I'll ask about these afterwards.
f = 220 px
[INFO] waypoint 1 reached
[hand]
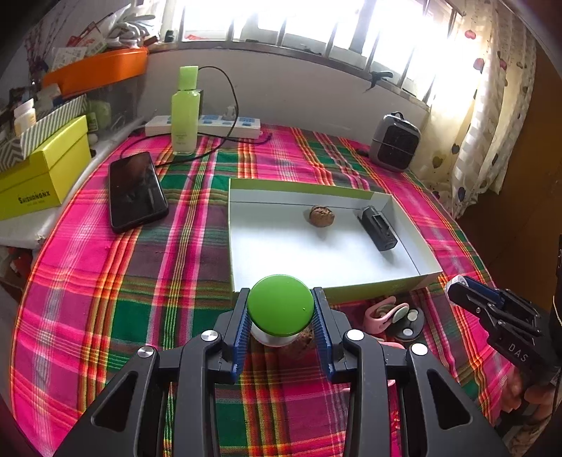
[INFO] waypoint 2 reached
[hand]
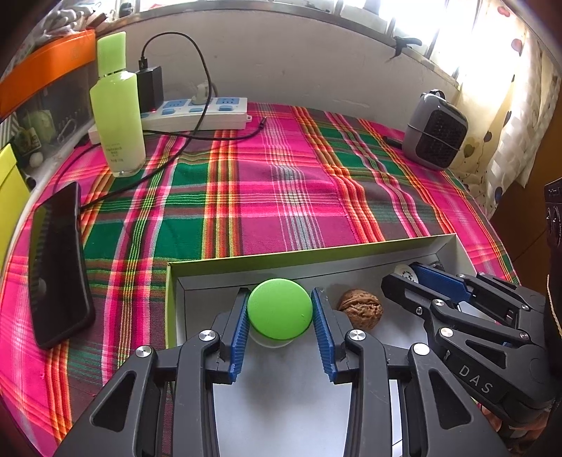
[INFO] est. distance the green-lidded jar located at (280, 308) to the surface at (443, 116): 37.0 cm
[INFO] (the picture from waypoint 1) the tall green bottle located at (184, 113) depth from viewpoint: 27.0 cm
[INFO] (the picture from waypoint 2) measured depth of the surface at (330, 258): 13.2 cm
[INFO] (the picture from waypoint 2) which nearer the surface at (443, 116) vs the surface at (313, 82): the surface at (443, 116)
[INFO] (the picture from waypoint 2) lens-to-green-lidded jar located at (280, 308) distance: 10.1 cm
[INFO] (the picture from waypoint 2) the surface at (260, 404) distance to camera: 9.5 cm
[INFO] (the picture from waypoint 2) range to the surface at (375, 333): 13.1 cm
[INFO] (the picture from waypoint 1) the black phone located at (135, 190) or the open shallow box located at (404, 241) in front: the black phone
